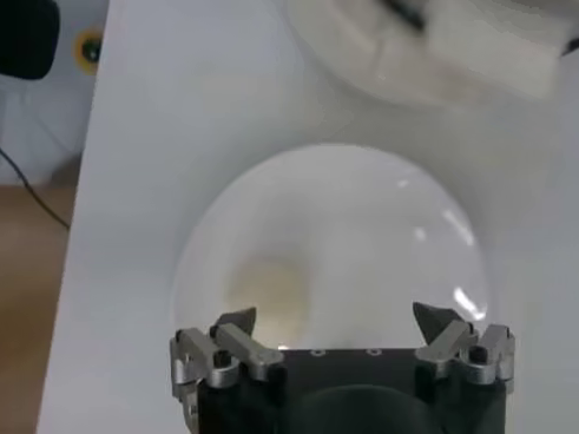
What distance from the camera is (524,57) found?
201 millimetres

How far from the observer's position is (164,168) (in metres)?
0.363

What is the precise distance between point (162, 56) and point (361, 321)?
31.5cm

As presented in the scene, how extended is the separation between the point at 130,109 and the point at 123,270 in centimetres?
14.4

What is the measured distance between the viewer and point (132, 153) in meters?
0.359

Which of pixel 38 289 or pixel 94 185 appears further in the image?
pixel 38 289

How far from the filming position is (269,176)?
0.352m

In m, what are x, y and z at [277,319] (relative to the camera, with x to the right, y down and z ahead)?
(-0.011, 0.098, 0.373)

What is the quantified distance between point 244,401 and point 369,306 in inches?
10.63

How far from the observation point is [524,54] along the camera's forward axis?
20.1 centimetres

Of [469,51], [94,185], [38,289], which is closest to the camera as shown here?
[469,51]

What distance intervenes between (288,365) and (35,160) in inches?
35.32

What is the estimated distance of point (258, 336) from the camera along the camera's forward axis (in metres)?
0.370

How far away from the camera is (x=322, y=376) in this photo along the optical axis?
14.8 cm

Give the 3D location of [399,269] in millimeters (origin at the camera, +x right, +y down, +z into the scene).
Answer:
(113, 54, 392)

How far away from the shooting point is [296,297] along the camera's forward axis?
376mm

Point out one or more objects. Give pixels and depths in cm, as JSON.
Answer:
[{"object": "plate", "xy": [410, 236], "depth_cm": 39.1}]

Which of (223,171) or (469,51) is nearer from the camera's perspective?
(469,51)
